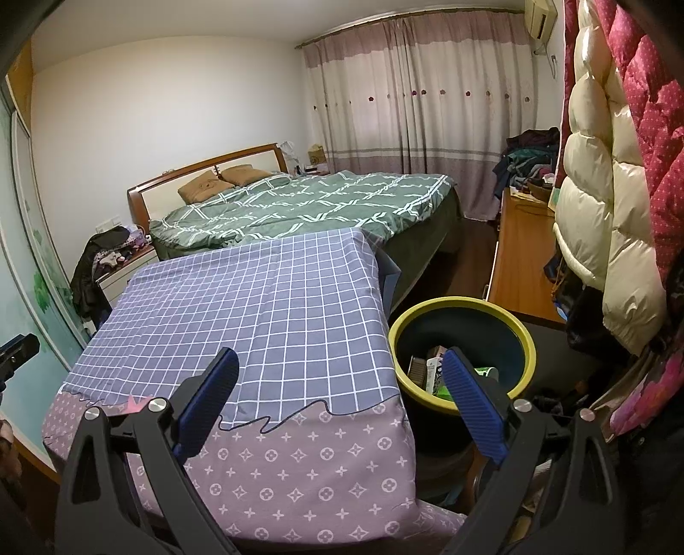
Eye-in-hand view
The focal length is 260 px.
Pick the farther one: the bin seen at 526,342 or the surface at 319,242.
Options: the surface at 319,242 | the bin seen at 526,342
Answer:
the surface at 319,242
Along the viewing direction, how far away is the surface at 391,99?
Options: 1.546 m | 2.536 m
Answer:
2.536 m
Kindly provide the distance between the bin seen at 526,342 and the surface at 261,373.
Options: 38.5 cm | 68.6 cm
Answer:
38.5 cm
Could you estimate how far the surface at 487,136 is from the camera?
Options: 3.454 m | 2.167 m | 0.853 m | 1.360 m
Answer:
2.167 m
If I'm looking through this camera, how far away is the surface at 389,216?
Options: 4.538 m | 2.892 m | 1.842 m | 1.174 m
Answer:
1.174 m
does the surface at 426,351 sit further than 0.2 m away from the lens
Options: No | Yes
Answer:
Yes
